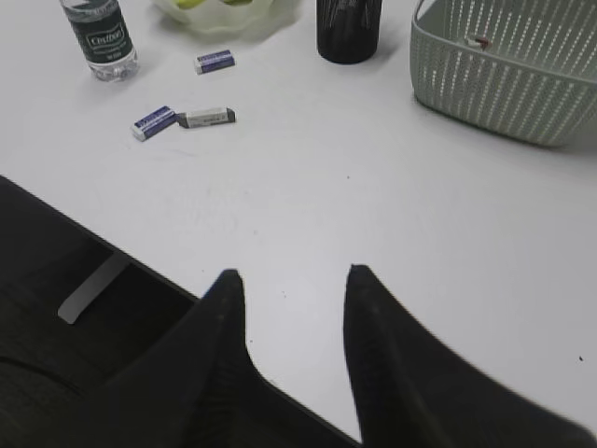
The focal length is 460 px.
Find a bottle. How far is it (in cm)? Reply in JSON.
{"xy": [98, 23], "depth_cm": 50.5}
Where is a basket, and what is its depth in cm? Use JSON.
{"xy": [525, 88], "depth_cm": 41.7}
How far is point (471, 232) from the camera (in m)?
0.402
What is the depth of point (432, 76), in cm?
46.8
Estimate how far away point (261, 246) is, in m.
0.404
